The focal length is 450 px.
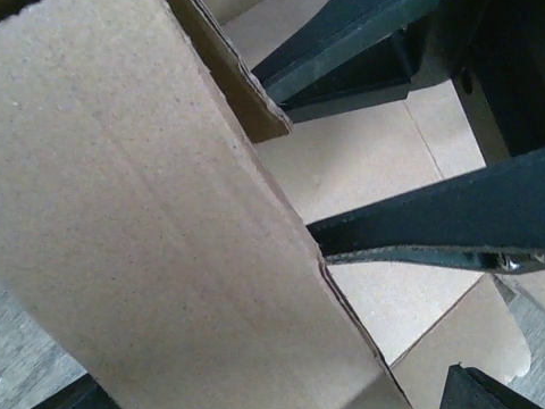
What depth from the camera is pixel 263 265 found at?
0.251 feet

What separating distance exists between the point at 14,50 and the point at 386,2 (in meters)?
0.075

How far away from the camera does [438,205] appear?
91mm

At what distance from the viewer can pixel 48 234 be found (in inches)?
2.73

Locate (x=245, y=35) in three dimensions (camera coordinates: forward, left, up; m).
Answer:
(0.184, 0.011, 0.068)

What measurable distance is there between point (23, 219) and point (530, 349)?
27.2 cm

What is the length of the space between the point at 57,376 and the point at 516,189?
162 millimetres

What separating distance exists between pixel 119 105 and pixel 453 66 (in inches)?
4.32

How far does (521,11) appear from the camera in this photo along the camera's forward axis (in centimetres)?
10.2

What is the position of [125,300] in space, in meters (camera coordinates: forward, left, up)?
(0.073, 0.024, -0.016)

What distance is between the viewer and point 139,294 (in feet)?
0.240

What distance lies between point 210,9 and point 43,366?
0.149m

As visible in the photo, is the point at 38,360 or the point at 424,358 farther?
the point at 424,358

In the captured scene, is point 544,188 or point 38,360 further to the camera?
point 38,360

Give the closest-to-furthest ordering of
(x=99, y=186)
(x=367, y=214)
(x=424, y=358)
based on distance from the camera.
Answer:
(x=99, y=186)
(x=367, y=214)
(x=424, y=358)

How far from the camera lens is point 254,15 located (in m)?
0.186

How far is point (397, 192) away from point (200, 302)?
15.7 centimetres

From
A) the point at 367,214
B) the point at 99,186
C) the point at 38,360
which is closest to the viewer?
the point at 99,186

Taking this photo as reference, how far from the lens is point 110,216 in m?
0.070

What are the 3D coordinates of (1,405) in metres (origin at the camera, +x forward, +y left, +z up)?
(0.155, 0.097, -0.072)

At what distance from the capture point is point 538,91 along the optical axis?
0.356 ft

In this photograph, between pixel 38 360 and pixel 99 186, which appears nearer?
pixel 99 186

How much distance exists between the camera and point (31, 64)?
64mm
